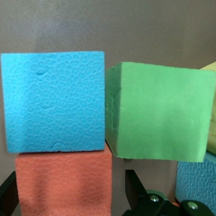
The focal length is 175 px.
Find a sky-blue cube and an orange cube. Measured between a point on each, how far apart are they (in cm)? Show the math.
Sky-blue cube: at (52, 102), depth ≈ 10.2 cm
Orange cube: at (64, 184), depth ≈ 10.6 cm
Difference in the image plane ≈ 5.0 cm
Depth difference = 10.6 − 10.2 = 0.4 cm
Straight-line distance = √(difference in the image plane² + depth difference²) = √(5.0² + 0.4²) = 5.0 cm
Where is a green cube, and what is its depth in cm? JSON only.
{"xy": [156, 112], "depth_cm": 10.8}
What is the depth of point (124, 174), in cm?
17.7
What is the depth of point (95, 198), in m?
0.11
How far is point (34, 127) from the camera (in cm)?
10.3
